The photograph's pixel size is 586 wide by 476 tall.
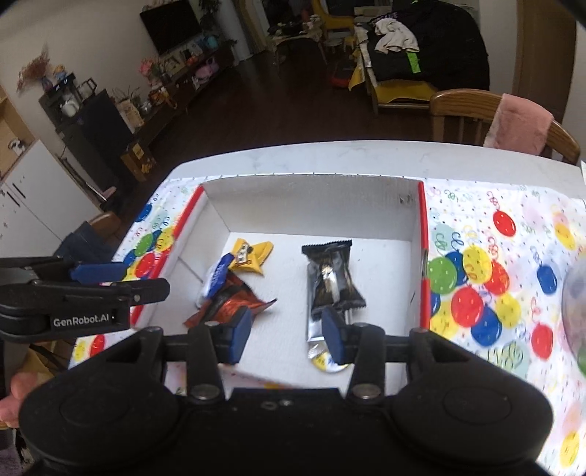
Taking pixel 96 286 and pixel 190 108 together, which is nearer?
pixel 96 286

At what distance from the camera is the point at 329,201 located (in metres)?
0.32

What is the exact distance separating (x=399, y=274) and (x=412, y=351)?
10.06 inches

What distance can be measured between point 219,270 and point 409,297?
0.737 feet

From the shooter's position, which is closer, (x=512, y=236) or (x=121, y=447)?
(x=121, y=447)

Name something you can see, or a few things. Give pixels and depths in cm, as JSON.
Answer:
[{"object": "black wrapper", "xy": [332, 271], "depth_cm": 27.9}, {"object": "orange-red packet", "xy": [229, 302], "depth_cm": 29.5}]

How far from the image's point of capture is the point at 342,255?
0.941 ft

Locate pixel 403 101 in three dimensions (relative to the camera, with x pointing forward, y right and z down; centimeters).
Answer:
(158.8, 81.2, -103.8)

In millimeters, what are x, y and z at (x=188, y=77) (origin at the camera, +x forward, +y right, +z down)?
(2708, -1212, -2124)

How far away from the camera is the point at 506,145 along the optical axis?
0.51m

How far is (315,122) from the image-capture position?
187.8 centimetres

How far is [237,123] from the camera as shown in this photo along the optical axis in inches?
87.11

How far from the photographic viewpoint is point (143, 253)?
464mm

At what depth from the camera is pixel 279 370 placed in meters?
0.29

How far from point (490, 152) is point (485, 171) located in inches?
2.68

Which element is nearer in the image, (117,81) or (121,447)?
(121,447)

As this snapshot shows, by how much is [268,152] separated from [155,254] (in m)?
0.30

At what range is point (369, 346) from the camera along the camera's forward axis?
81 millimetres
